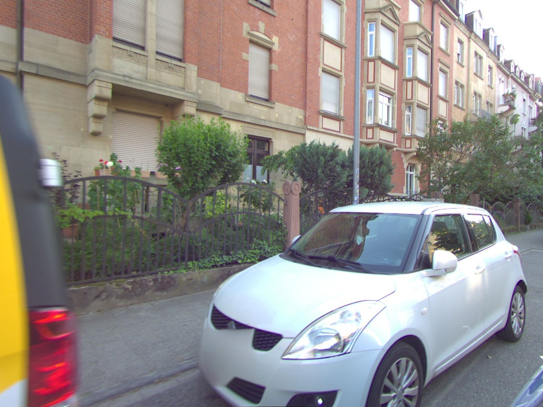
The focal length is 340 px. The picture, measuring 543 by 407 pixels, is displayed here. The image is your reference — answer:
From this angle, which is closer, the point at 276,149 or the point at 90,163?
the point at 90,163

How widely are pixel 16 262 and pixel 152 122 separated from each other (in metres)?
7.29

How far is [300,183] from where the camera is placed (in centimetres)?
773

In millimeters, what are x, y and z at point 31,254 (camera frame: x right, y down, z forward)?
(-2801, 572, 4021)

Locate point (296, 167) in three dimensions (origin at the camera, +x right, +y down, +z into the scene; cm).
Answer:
(55, -76, 737)

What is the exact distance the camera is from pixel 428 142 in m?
14.6

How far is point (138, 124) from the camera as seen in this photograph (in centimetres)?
1039

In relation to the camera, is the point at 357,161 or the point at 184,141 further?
the point at 357,161

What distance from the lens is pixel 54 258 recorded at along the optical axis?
414 centimetres

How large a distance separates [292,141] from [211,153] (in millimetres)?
9846

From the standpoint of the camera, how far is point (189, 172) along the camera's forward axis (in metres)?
5.19

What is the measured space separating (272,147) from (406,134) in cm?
1089

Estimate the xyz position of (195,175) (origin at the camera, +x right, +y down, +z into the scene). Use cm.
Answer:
(-116, -42, 523)

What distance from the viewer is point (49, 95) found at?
1.04 m

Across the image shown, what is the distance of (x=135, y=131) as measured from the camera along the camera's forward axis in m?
10.4

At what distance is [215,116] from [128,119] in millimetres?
6126

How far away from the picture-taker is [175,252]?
579 centimetres

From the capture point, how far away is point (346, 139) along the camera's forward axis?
17.0 meters

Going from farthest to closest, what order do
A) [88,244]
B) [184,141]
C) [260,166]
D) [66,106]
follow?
[260,166] → [66,106] → [184,141] → [88,244]

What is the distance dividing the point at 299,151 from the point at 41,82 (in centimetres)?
661

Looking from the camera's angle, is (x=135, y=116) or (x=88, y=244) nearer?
(x=88, y=244)

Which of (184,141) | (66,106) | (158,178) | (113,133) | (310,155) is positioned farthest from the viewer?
(113,133)

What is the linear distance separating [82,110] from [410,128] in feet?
60.8
